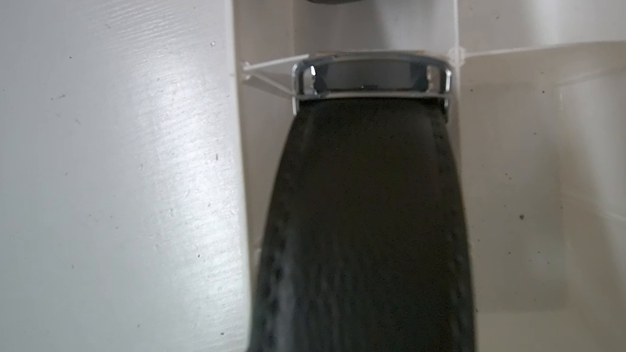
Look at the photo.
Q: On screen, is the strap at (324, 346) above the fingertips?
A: No
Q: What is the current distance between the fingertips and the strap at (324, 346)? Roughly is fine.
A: Roughly 5 cm
